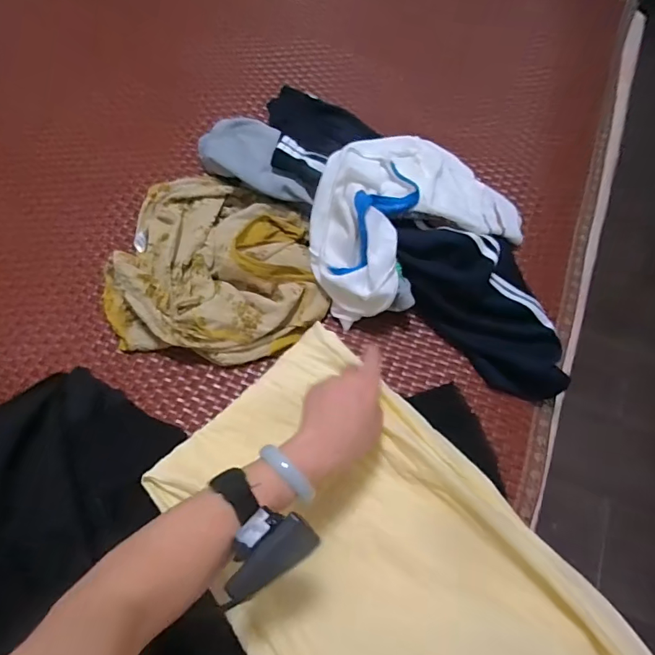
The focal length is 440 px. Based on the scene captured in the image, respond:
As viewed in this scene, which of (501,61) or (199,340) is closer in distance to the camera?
(199,340)

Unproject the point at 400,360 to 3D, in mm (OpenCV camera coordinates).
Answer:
(98, 43, 590)

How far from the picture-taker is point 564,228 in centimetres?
68.4

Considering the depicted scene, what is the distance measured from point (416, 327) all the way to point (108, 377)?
1.351 feet

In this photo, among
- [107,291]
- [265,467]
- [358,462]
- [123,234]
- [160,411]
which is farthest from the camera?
[123,234]

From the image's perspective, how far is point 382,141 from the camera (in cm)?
61.8

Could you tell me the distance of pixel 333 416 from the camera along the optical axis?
1.385 ft

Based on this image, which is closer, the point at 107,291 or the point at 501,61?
the point at 107,291

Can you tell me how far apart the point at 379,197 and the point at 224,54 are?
65.5 centimetres

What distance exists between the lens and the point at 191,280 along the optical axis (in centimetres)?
59.4

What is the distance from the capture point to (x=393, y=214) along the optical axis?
55.4 centimetres

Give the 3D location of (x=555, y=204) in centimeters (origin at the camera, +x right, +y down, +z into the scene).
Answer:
(36.5, -19.7, 71.2)

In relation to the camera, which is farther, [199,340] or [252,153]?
[252,153]

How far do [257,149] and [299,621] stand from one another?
0.57 metres

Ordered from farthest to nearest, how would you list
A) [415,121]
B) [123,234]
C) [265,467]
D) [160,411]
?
[415,121] > [123,234] > [160,411] > [265,467]

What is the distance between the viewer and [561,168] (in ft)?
2.49

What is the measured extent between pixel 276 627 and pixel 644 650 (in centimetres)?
35.4

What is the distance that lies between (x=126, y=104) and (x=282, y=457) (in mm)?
920

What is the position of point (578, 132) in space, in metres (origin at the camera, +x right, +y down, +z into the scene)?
(0.447, -0.348, 0.789)

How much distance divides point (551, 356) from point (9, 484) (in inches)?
25.72

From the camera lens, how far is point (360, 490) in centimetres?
48.3

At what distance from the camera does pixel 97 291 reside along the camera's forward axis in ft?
2.03

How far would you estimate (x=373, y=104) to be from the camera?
0.83 metres
